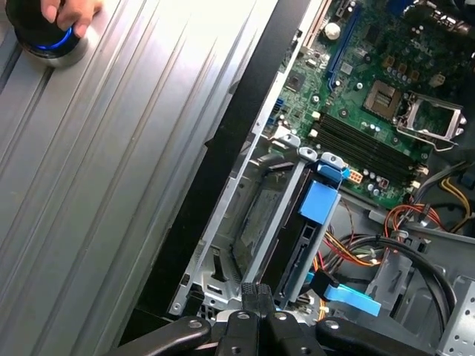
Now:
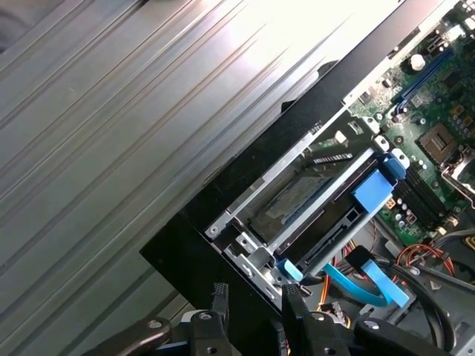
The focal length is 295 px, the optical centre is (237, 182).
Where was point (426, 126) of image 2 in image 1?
[365, 89]
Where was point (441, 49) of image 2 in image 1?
[350, 9]
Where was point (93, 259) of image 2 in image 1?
[102, 340]
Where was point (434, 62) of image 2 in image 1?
[349, 24]
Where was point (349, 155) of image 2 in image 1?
[291, 163]
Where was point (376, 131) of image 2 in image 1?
[298, 144]
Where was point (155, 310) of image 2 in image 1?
out of view
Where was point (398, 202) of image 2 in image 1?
[365, 173]
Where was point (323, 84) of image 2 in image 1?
[224, 128]
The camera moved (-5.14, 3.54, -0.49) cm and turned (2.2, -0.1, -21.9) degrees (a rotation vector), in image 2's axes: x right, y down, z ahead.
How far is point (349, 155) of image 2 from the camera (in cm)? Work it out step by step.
In image 1: (291, 163)
Lens distortion: small
Without the rotation = (291, 163) rotated by (-2.2, 0.1, 21.9) degrees = (293, 196)
Disparity in x = 293 - 349 = -56 px
Pixels from centre = 293 - 237 = 56 px
Depth = (focal length * move right - pixels from centre * move ahead) / disparity = (295 * (-5.14) - 56 * (-0.49)) / (-56) = (-1516.3 - (-27.44)) / (-56) = -1488.86 / (-56) = 26.6 cm
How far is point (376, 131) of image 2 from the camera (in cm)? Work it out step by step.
In image 1: (298, 144)
Lens distortion: small
Without the rotation = (298, 144) rotated by (-2.2, 0.1, 21.9) degrees = (306, 181)
Disparity in x = 306 - 376 = -70 px
Pixels from centre = 306 - 237 = 69 px
Depth = (focal length * move right - pixels from centre * move ahead) / disparity = (295 * (-5.14) - 69 * (-0.49)) / (-70) = (-1516.3 - (-33.81)) / (-70) = -1482.49 / (-70) = 21.2 cm
